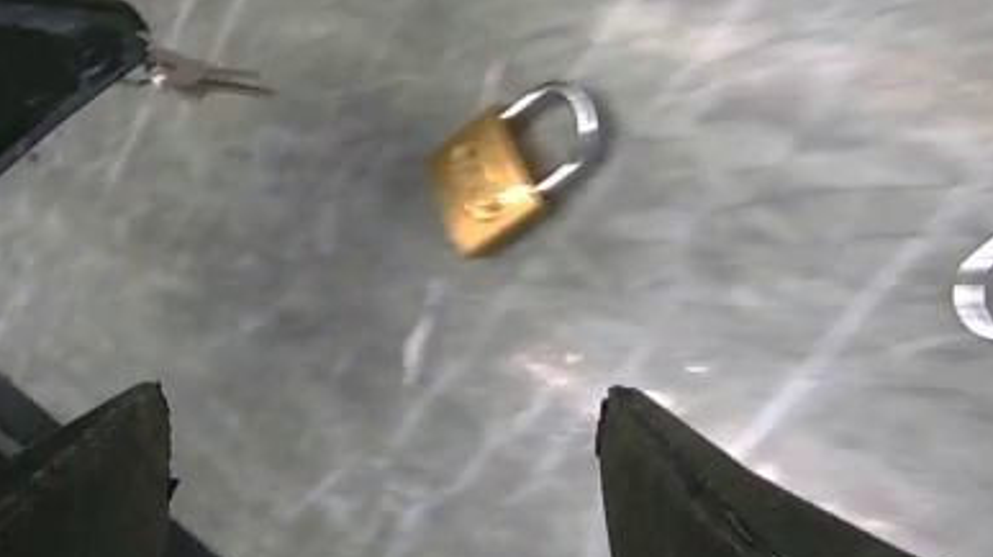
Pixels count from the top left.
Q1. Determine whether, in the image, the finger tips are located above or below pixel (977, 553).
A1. Above.

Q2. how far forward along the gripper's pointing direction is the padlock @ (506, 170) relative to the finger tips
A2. 0.134 meters.

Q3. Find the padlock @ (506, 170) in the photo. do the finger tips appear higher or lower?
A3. Lower.

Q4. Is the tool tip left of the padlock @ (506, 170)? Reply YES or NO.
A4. YES.

